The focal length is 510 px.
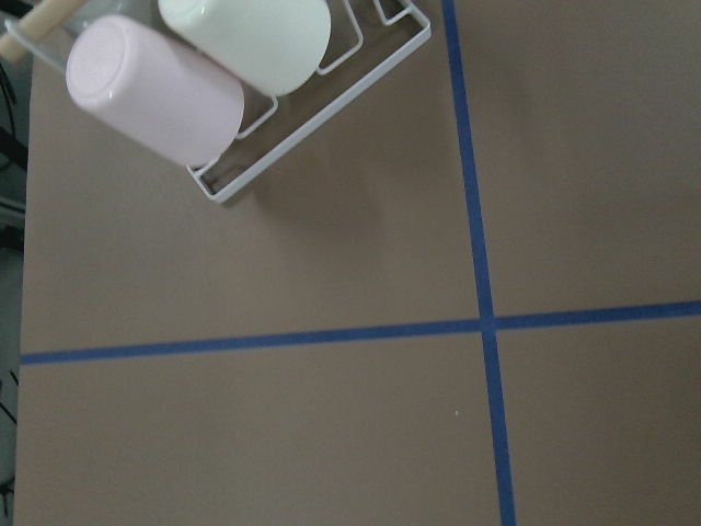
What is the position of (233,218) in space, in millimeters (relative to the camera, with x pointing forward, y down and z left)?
(425, -39, 98)

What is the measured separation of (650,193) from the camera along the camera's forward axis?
35.8cm

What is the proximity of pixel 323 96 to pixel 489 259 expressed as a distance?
189mm

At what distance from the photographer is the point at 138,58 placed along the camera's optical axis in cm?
28.3

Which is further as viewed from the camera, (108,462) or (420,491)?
(108,462)

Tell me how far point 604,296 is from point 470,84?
0.19 m

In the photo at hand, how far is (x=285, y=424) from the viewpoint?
0.39m

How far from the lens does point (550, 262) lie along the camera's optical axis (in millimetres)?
365

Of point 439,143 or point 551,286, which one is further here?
point 439,143

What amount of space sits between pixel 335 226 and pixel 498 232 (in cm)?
12.5

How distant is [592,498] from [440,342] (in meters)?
0.14

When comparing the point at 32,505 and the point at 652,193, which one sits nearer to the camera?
the point at 652,193

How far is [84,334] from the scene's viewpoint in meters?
0.44

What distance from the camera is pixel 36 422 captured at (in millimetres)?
437

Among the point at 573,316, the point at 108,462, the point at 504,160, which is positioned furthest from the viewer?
the point at 108,462

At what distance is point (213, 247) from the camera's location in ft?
1.40

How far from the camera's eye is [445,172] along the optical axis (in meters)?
0.39

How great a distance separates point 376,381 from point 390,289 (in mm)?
70

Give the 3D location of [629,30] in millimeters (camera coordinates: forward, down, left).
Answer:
(379, -176, -208)

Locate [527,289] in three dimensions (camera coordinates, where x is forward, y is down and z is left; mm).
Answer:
(366, 17, -126)

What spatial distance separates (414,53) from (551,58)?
0.346 ft

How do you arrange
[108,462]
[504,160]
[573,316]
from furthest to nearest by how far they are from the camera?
1. [108,462]
2. [504,160]
3. [573,316]

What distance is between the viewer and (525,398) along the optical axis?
355 millimetres
